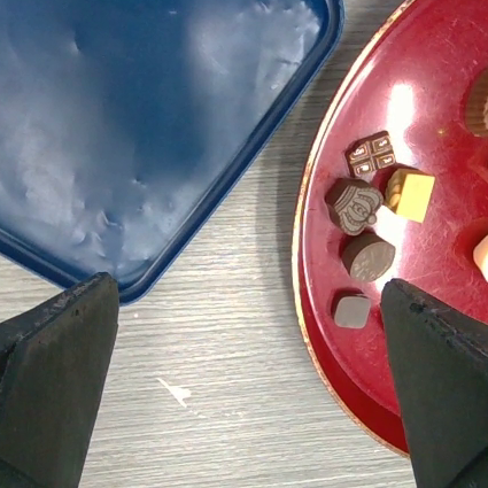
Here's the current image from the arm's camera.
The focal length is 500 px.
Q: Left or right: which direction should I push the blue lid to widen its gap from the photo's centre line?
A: left
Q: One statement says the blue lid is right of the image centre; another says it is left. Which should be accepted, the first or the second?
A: the second
